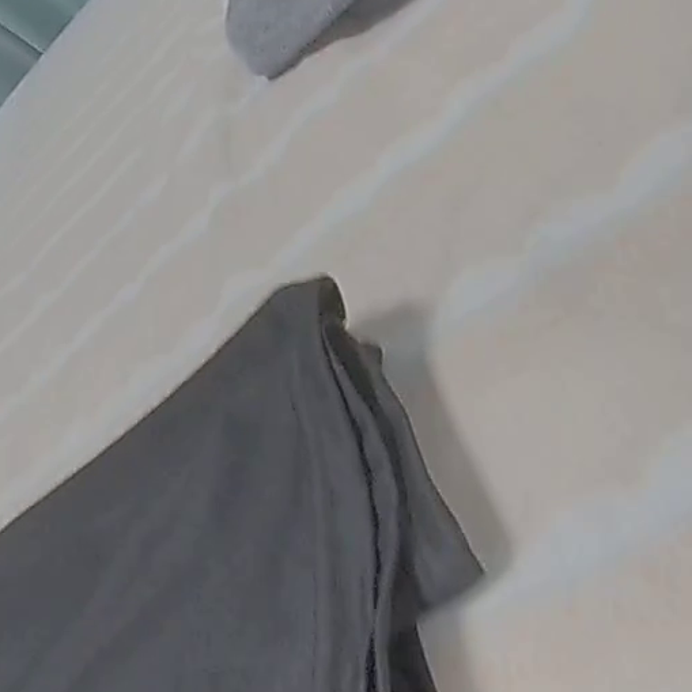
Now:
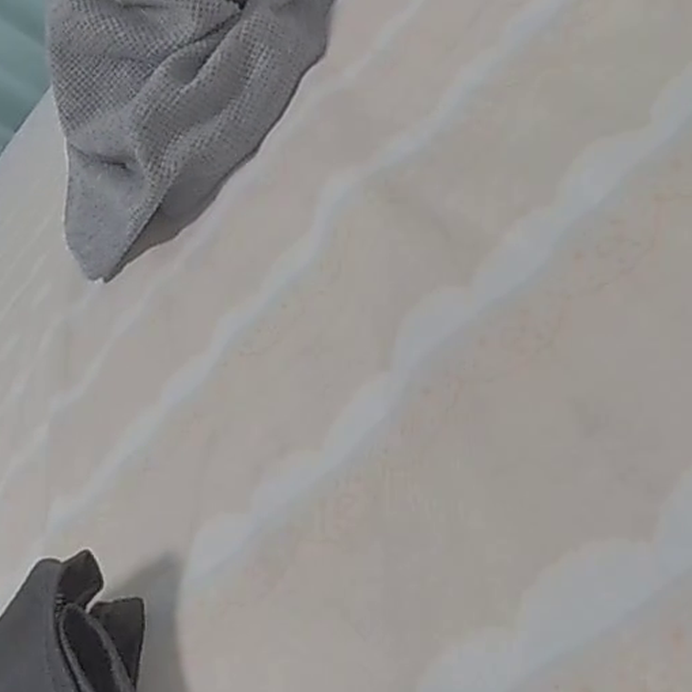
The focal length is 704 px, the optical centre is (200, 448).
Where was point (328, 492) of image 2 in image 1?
[629, 224]
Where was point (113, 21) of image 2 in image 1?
out of view
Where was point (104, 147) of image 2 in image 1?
out of view
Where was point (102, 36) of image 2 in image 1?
out of view
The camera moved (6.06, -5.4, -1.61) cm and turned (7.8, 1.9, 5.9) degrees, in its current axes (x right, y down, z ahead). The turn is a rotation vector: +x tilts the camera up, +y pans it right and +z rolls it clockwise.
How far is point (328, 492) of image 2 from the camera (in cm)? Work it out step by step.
Match in image 1: (629, 224)
Lens distortion: too large to triangulate
Estimated depth ≈ 17.5 cm
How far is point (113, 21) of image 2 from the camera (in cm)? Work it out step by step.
Match in image 1: out of view, so can't triangulate
Estimated depth ≈ 29.4 cm
